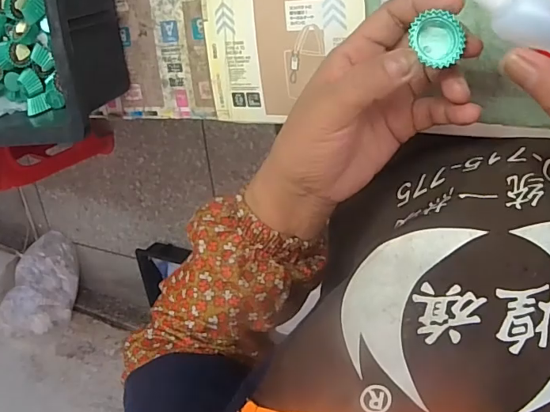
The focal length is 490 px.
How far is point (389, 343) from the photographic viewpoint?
0.233m

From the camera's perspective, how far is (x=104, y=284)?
1994mm

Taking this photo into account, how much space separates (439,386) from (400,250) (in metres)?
0.086

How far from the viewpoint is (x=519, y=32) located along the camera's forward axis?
0.621 feet

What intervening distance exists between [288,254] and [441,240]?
11.6cm

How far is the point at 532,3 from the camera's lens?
0.593 ft

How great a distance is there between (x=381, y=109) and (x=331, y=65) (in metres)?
0.050

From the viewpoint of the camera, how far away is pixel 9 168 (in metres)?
1.234

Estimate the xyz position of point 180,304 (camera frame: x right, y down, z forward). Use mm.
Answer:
(-75, 77, 373)

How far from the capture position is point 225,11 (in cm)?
37.4

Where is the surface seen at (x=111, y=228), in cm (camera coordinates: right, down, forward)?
(-64.8, 9.3, 184.9)

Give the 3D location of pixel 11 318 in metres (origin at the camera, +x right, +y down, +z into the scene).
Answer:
(-1.127, 0.485, 1.813)

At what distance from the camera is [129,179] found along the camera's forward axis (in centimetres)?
167.6

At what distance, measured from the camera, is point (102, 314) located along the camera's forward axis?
2041 millimetres

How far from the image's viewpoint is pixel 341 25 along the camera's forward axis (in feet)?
1.104

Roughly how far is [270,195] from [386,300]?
0.356ft
